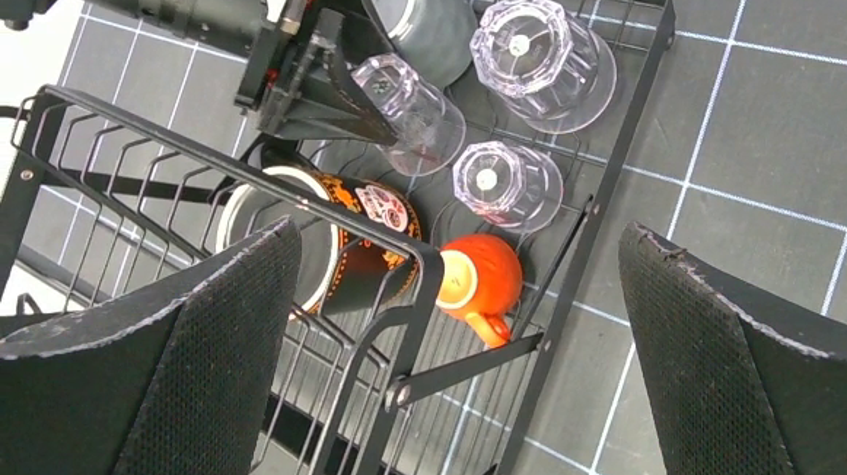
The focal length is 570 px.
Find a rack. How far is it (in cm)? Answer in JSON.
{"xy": [394, 413], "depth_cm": 21.2}
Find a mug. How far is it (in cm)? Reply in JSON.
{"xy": [338, 279], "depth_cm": 35.7}
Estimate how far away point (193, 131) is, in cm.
60.7
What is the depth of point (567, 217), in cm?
43.8
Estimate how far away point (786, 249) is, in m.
0.378
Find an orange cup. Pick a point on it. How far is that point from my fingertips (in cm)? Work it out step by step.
Where the fingertips would meet: at (457, 230), depth ≈ 14.9 cm
Orange cup: at (481, 289), depth ≈ 37.8 cm
Forward = object depth - fingertip depth = 37.8 - 14.9 = 22.9 cm
Right of the fingertips ≈ 1.1 cm
Down from the fingertips ≈ 6.7 cm
Straight-line distance = √(forward² + right² + down²) = √(22.9² + 1.1² + 6.7²) = 23.9 cm
